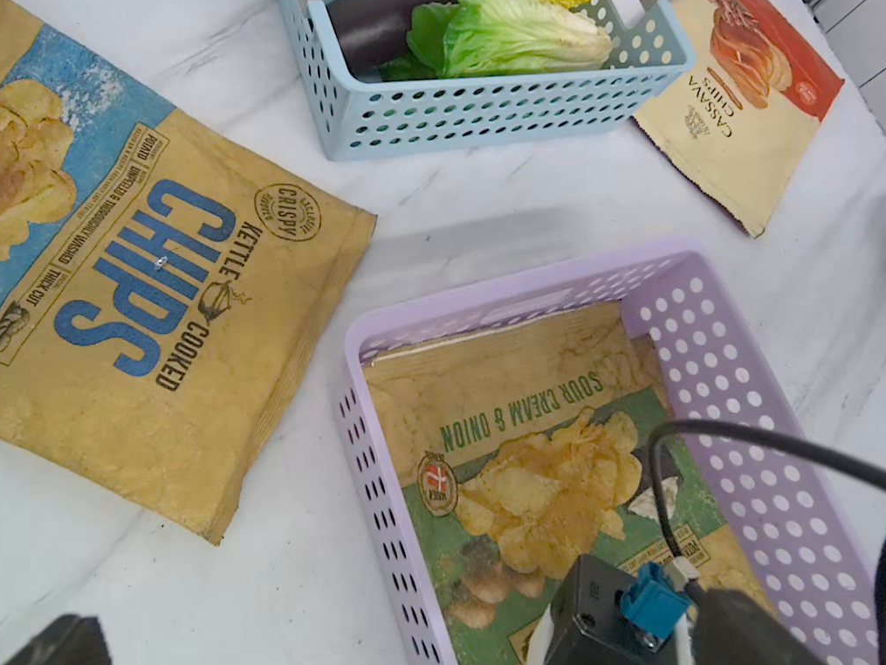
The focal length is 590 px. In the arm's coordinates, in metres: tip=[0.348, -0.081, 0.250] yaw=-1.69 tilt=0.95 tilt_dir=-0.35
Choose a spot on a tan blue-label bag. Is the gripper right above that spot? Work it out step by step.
Tan blue-label bag: at (43, 228)
Going straight down, the gripper lands at: (226, 609)
Gap right in the image ≈ -0.116 m
Gap up in the image ≈ 0.173 m
Image right, in the arm's axes = (cos(yaw), sin(yaw)) = (cos(-1.69), sin(-1.69)) = (-0.119, -0.993)
Image up, in the arm's axes = (-sin(yaw), cos(yaw)) = (0.993, -0.119)
Move = gap right × image right + gap up × image up = -0.116 × (-0.119, -0.993) + 0.173 × (0.993, -0.119) = (0.186, 0.095) m
Target = tip + move = (0.348, -0.081) + (0.186, 0.095) = (0.534, 0.014) m
Length of the move = √(0.186² + 0.095²) = 0.209 m
Lined up (within 0.02 m)? 0.209 ≥ 0.02, so no
